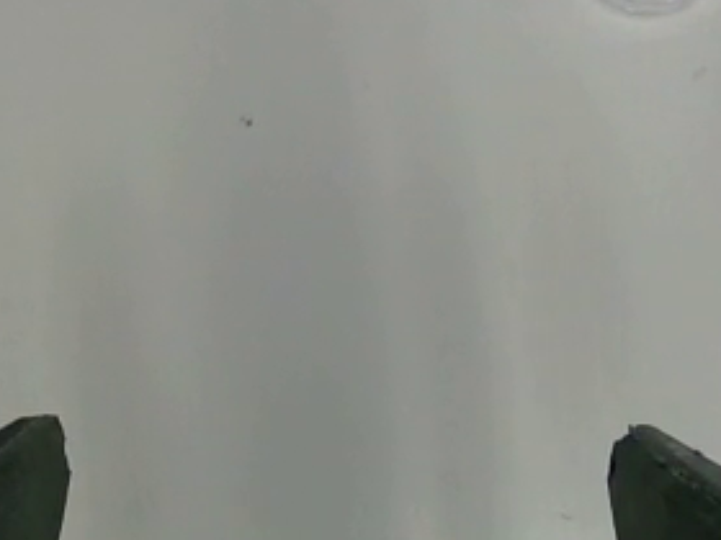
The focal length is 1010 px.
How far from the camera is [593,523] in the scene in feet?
1.170

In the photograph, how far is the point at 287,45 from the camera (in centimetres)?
40.4

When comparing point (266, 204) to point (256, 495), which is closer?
point (256, 495)

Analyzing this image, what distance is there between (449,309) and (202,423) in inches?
3.96

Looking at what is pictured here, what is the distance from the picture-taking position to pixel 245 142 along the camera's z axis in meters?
0.394

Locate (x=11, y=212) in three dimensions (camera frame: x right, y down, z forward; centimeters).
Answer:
(-13.6, -2.2, 38.9)

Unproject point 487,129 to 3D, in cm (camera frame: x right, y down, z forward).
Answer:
(4.9, -5.4, 39.4)

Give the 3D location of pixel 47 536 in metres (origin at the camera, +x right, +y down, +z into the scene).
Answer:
(-0.045, 0.038, 0.141)

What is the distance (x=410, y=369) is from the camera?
14.61 inches

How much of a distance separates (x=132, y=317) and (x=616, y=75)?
0.209m

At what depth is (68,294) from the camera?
0.380m

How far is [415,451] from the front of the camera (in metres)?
0.364

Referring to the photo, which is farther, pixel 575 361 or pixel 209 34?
pixel 209 34

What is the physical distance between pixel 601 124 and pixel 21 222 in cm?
22.7

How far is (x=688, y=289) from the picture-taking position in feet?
1.237

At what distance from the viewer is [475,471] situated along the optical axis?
362 mm

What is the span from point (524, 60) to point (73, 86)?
179mm

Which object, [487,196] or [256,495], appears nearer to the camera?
[256,495]

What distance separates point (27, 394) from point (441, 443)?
15.5 cm

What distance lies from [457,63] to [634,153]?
7.7 cm

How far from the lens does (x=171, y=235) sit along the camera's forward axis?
0.385 meters
